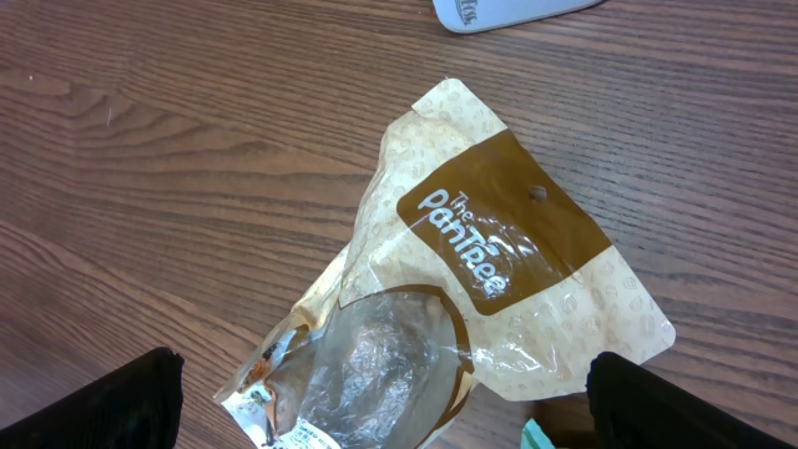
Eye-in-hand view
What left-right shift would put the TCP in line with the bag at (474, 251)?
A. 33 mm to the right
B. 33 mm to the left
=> A
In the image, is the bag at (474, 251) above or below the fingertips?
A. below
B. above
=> B
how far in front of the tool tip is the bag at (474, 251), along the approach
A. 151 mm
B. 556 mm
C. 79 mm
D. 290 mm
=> C
